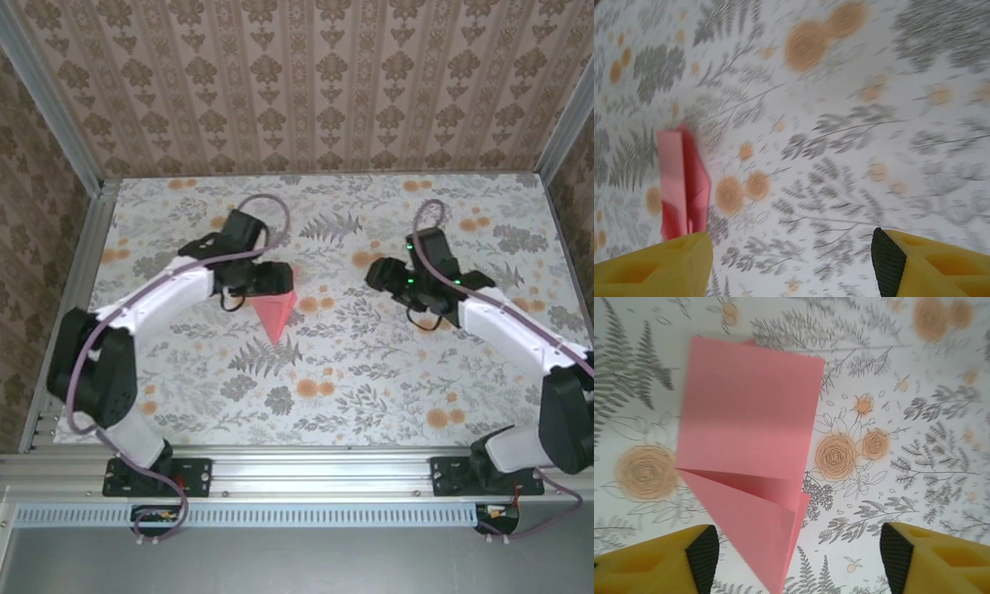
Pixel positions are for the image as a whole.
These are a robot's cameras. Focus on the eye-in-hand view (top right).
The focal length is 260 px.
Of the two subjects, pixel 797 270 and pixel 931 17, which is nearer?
pixel 931 17

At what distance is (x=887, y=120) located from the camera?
19.4 cm

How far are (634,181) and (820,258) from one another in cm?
31.6

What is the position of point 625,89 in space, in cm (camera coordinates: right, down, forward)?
(-26.9, -9.5, 40.4)

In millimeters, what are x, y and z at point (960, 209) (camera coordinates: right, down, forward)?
(112, 40, 169)

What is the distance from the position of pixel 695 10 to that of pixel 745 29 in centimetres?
9.6

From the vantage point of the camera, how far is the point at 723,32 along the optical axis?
0.950 feet

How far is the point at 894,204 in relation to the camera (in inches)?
7.49

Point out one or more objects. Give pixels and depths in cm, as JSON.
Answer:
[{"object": "table", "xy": [841, 119], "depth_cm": 21.4}]

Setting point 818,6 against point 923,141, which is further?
point 818,6

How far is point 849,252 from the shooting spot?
0.681 ft

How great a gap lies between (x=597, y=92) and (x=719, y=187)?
356mm

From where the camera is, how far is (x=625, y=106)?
403 millimetres

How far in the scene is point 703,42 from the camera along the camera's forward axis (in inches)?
12.12

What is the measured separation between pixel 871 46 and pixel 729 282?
0.273m

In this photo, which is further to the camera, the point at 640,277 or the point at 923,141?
the point at 923,141

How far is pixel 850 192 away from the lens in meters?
0.208

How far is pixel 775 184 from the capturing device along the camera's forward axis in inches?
9.74
